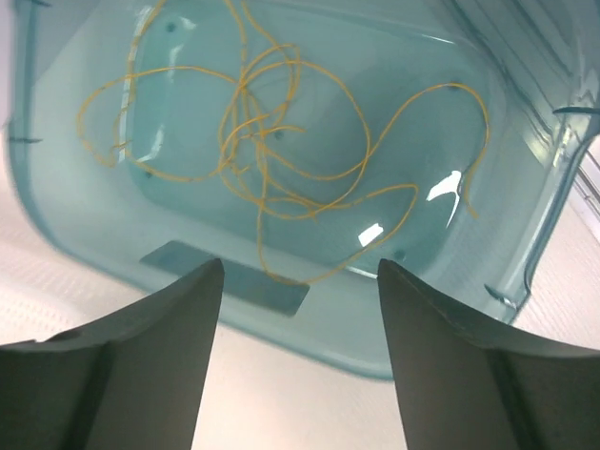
Depth estimate for pixel (178, 403), please. (Unit: cm)
About 9.8 centimeters.
Pixel (208, 338) and pixel (51, 53): which one is nearer to the camera?
Pixel (208, 338).
Pixel (494, 312) vs pixel (361, 272): is the first one farther from the camera? Write 1 for yes and 0 for no.
0
Give an estimate of the distance between pixel (320, 41) and pixel (494, 312). (Unit: cm)
About 22.8 centimeters.
